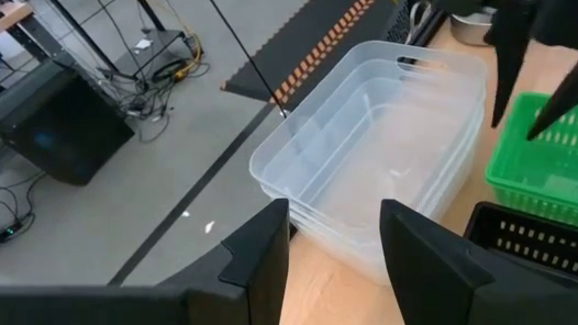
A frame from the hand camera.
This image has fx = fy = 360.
(1) How much is the distance from point (x=577, y=237) to point (x=467, y=278)? In m, please.
Solution: 0.27
(2) depth of point (x=33, y=101) relative to point (x=467, y=278), how much more
In m, please.
Solution: 1.79
(3) Estimate depth: point (x=121, y=27). In m, please.
Solution: 3.14
(4) Give me the depth of point (x=153, y=261). In m, please.
Solution: 1.54
(5) between point (x=67, y=192) and point (x=577, y=237) which is further from camera
Solution: point (x=67, y=192)
(6) How much distance separates the camera from point (x=37, y=58)? In m, please.
Solution: 2.19
